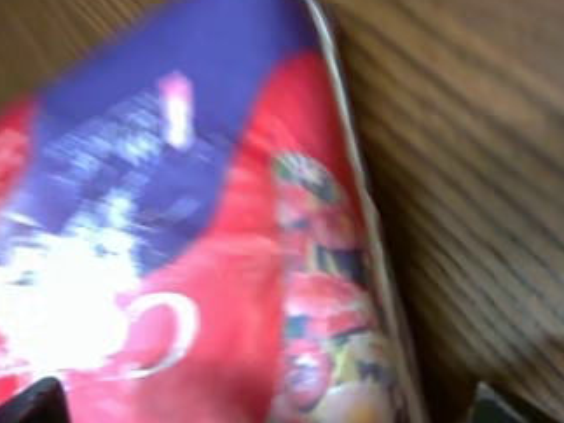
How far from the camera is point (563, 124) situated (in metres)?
0.131

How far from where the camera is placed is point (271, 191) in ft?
0.359

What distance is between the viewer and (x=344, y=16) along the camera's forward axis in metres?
0.164

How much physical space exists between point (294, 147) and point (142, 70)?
0.042 meters

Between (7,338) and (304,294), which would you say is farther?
(7,338)

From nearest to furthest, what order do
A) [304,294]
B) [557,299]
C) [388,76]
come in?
[304,294] < [557,299] < [388,76]

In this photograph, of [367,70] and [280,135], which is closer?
[280,135]

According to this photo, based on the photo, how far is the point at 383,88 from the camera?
156 mm

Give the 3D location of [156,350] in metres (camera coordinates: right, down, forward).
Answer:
(-0.025, 0.027, 0.112)

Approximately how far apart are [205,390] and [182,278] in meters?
0.022

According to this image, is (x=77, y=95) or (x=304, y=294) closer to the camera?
(x=304, y=294)

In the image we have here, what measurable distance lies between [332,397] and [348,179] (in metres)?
0.042

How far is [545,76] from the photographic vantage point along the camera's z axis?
0.134m

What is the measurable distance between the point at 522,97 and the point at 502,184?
2.1cm

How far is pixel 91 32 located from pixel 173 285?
15.4 centimetres

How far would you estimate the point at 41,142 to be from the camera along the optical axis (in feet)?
0.468

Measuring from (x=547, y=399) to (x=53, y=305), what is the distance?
0.368 feet

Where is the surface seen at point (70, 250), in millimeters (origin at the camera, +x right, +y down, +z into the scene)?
(-47, 9, 123)

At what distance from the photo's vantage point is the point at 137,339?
0.113 meters

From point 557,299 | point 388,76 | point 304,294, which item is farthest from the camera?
point 388,76

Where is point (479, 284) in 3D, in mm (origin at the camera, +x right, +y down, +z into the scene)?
(48, 18, 139)

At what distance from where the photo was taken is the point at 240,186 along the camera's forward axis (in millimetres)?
110

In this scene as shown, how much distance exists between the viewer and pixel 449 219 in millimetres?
144
